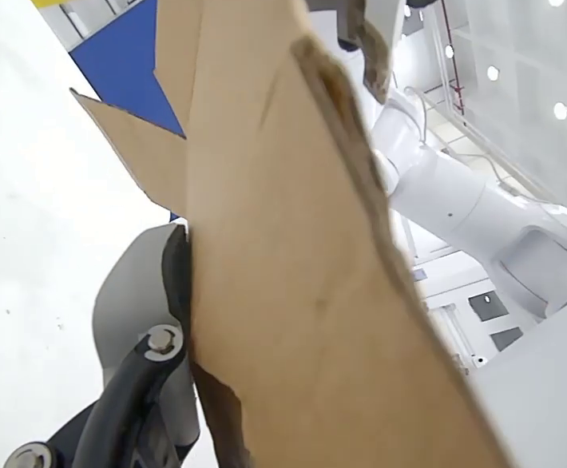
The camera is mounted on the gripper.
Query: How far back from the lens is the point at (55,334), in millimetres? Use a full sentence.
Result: The distance between the lens and the point at (55,334) is 330 millimeters.
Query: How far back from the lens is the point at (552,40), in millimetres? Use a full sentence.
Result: The distance between the lens and the point at (552,40) is 5559 millimeters.
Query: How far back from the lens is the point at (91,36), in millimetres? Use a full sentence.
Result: The distance between the lens and the point at (91,36) is 1027 millimeters.
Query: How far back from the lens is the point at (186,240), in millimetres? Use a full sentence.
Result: The distance between the lens and the point at (186,240) is 116 millimeters.
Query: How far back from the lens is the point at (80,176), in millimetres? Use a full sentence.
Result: The distance between the lens and the point at (80,176) is 458 millimeters.
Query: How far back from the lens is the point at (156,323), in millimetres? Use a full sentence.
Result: The distance between the lens and the point at (156,323) is 91 millimeters.
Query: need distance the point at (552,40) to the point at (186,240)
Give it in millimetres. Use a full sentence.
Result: A straight line from the point at (552,40) to the point at (186,240) would be 7037 millimeters long.
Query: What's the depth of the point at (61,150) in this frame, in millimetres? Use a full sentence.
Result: Looking through the camera, the point at (61,150) is about 441 millimeters away.
